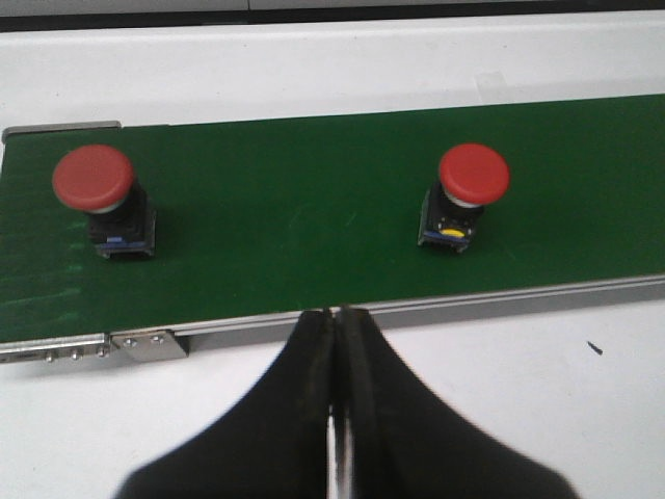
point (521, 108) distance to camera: 0.388m.
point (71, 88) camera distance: 0.452m.
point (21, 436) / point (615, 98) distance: 0.486m.
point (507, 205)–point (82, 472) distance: 0.327m.
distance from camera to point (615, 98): 0.398m.
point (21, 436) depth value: 0.332m.
